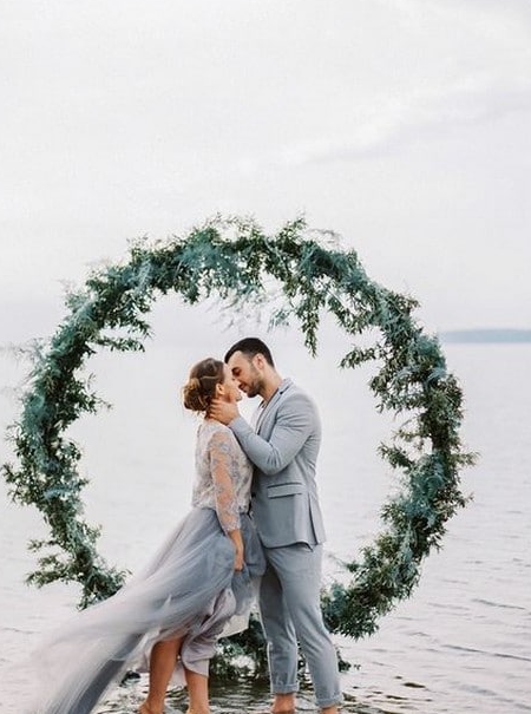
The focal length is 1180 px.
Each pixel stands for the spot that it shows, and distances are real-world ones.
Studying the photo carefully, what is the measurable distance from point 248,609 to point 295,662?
56 centimetres

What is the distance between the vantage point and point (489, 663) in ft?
31.6

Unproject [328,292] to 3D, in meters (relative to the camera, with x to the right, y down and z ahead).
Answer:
(0.45, -0.46, 8.47)

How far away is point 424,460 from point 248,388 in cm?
176

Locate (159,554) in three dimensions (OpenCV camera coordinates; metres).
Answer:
(-0.68, 1.28, 7.63)

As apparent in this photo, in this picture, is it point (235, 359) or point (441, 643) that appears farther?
point (441, 643)

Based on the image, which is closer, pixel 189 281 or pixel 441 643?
pixel 189 281

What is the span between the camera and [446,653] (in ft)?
33.0

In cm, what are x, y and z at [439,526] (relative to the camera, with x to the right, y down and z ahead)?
(130, 127, 883)

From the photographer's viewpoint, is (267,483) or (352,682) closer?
(267,483)

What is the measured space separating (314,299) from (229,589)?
85.1 inches

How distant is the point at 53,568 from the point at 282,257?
2.94 m

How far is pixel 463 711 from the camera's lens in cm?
826

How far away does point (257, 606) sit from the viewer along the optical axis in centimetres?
834

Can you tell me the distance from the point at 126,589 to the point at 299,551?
3.68 ft

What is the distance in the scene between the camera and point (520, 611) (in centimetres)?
1159

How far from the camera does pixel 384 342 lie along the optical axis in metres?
8.63

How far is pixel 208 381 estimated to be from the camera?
751cm

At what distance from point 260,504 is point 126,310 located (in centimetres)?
186

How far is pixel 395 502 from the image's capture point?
8.86 m

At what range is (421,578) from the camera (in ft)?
44.0
